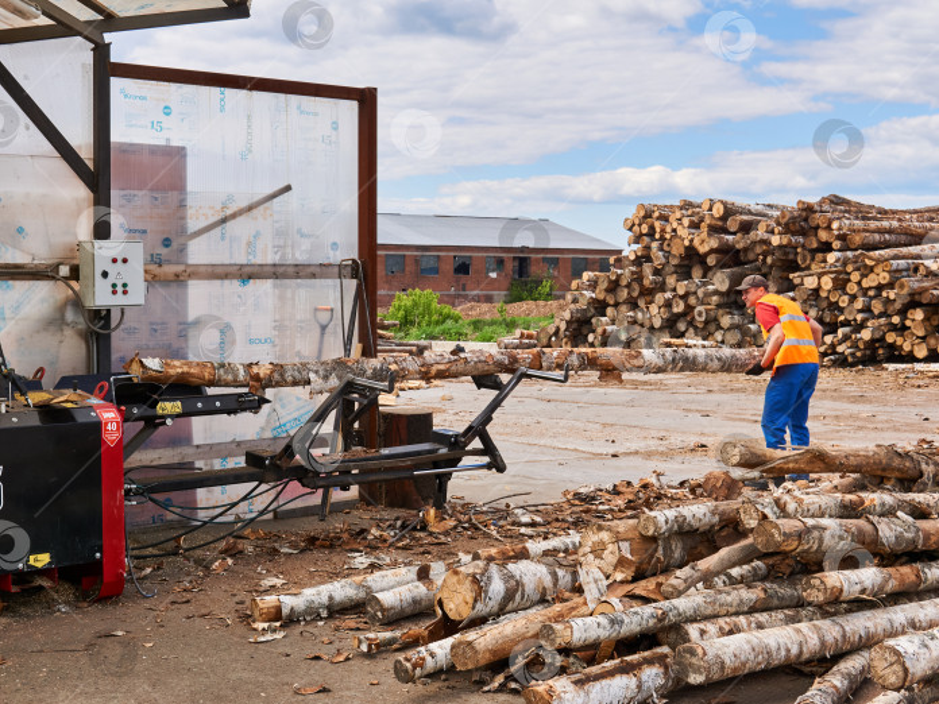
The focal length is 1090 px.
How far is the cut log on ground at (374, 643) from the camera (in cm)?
570.3
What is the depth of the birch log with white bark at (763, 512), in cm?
541.0
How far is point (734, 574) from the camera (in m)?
5.551
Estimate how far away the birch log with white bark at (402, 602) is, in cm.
601.2
